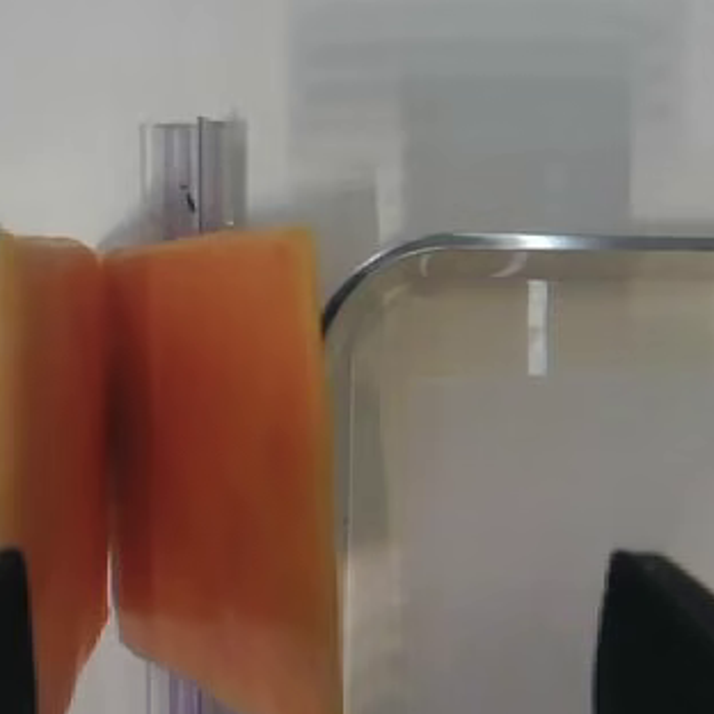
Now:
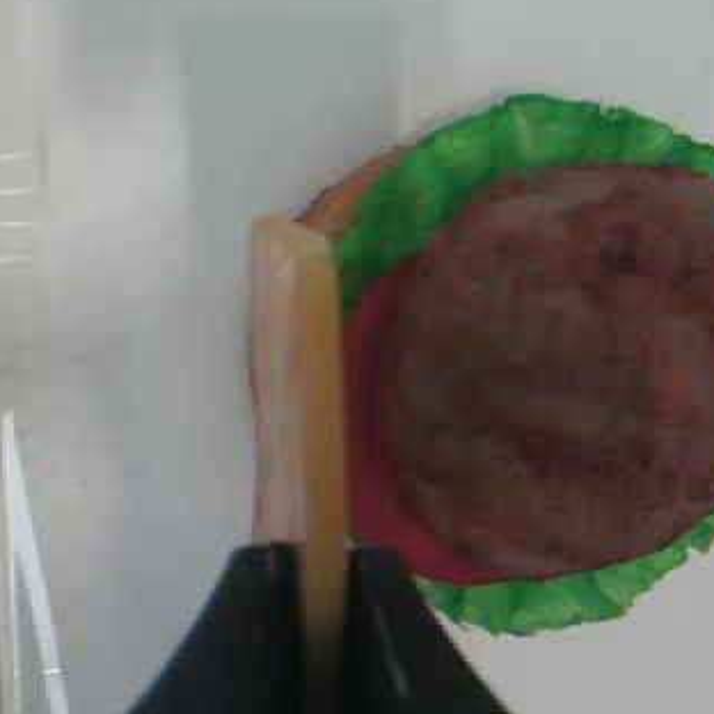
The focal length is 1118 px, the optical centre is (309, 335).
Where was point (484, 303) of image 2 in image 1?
out of view
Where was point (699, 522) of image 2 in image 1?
out of view
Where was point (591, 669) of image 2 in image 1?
out of view
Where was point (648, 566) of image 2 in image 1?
out of view
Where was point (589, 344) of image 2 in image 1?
out of view
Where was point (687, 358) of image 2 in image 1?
out of view
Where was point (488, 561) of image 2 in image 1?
out of view
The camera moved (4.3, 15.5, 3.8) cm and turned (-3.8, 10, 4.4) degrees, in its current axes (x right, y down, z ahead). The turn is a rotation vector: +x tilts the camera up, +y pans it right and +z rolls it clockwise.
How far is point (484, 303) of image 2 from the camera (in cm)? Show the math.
Match in image 1: out of view, so can't triangulate
Depth ≈ 22.3 cm
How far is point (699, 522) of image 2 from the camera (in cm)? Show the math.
Match in image 1: out of view, so can't triangulate
Depth ≈ 24.5 cm
